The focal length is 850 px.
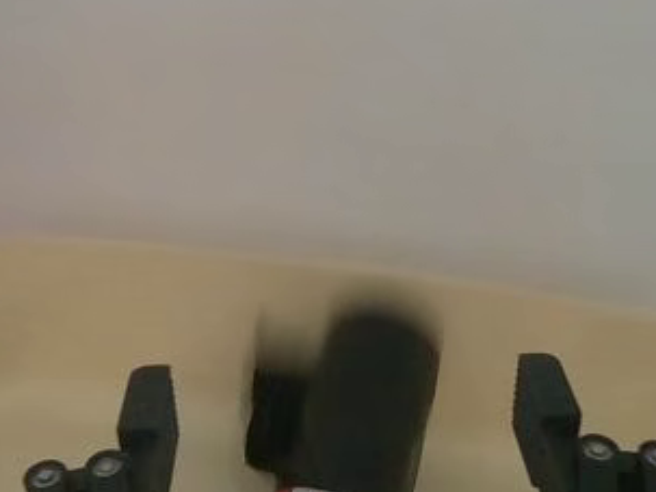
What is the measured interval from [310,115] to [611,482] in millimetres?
230

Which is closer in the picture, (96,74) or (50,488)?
(50,488)

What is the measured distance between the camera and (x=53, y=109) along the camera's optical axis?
0.368 m

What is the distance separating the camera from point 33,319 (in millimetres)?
355

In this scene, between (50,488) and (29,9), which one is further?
(29,9)

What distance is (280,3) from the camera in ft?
1.072

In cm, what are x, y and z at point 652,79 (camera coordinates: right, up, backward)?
(12.2, 6.3, -31.9)

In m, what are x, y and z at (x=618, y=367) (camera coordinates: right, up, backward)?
(0.115, -0.048, -0.342)

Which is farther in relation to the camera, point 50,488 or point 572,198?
point 572,198

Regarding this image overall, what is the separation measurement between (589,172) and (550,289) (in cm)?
5.8

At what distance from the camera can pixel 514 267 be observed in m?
0.374

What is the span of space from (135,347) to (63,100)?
4.39 inches

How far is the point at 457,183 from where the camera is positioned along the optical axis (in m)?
0.359

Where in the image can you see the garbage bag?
[360, 423]

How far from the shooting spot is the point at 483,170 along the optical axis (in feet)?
1.160

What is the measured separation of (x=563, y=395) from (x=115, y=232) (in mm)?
276

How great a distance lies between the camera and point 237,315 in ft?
1.163

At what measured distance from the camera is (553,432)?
16.0 centimetres
